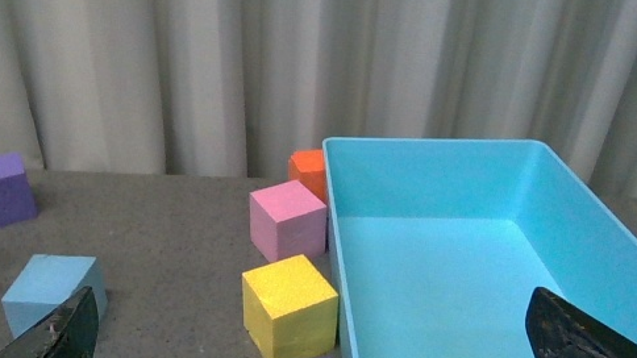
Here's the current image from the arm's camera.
Please estimate how far the block at (x=291, y=306) lies ahead of the gripper tips along its pointing axis.
1. 0.227m
2. 0.426m
1
